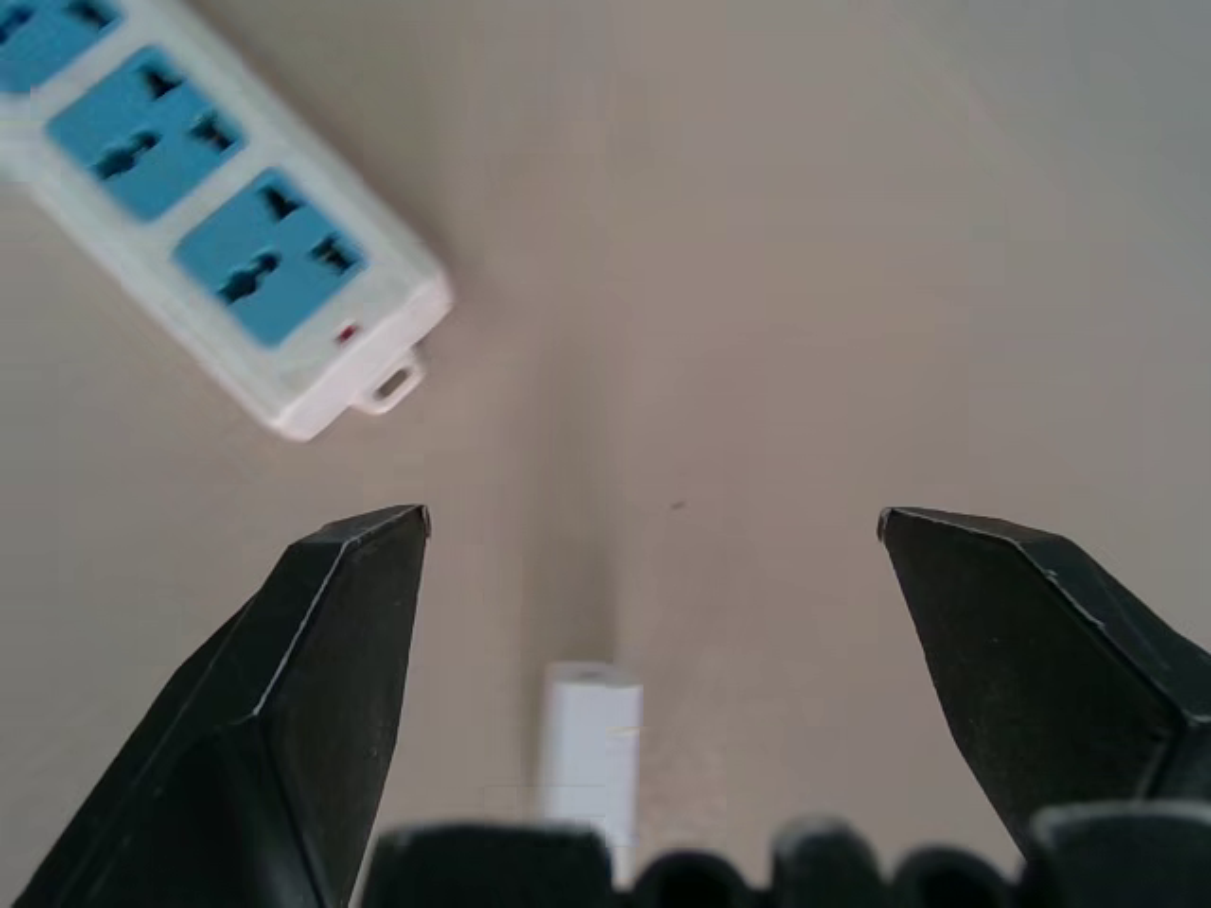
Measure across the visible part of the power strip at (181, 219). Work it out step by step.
True size: about 6.3 cm
Edges: (121, 280), (291, 110)
Size in pixels = sqrt((291 - 121)^2 + (280 - 110)^2) = 240 px
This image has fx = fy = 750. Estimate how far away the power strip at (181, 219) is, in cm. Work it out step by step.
Depth = focal length * true size / size in pixels = 750 * 6.3 / 240 = 19.7 cm
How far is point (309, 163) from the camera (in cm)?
19.2
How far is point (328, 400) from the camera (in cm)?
19.2
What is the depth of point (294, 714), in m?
0.062
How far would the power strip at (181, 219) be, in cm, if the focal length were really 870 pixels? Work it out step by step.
Depth = focal length * true size / size in pixels = 870 * 6.3 / 240 = 22.8 cm
